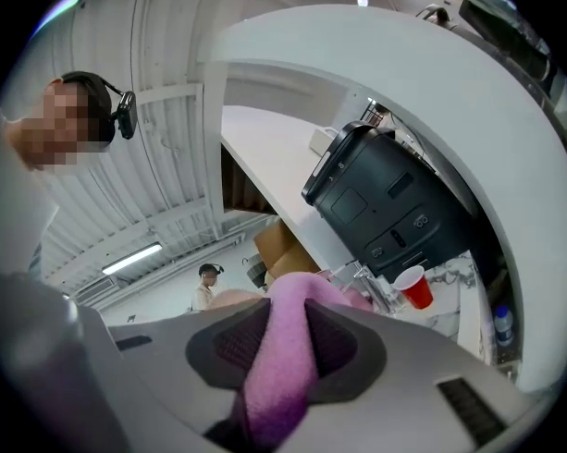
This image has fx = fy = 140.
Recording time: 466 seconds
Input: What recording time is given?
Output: The recording time given is 466 seconds.
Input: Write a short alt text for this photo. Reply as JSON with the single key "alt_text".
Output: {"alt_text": "Tilted wrist-camera view of a gripper in a bright workspace, with a dark storage bin, a counter and people wearing headgear."}
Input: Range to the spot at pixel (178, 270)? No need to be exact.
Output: About 282cm
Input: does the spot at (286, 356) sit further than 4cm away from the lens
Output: Yes
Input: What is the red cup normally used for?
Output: It is normally used for holding drinks.
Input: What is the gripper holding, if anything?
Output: The gripper is holding a soft, fuzzy pinkish-purple cloth.
